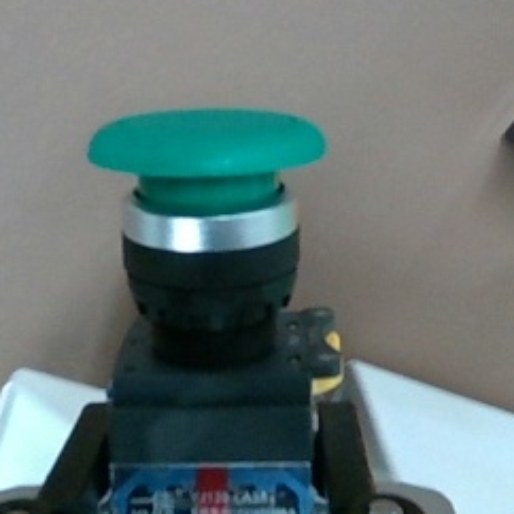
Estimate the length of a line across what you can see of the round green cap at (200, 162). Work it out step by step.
Real size ≈ 3.7 cm
Edge pixels: (92, 162), (311, 162)
Size in the image = 311 - 92 = 219 px
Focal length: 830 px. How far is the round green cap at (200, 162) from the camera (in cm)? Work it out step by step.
Distance = focal length × real size / size in the image = 830 × 3.7 / 219 = 14.0 cm
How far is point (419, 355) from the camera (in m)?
0.440
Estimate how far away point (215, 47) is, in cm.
39.8
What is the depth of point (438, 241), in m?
0.426
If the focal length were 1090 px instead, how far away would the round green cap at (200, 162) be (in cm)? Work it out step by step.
Distance = focal length × real size / size in the image = 1090 × 3.7 / 219 = 18.4 cm
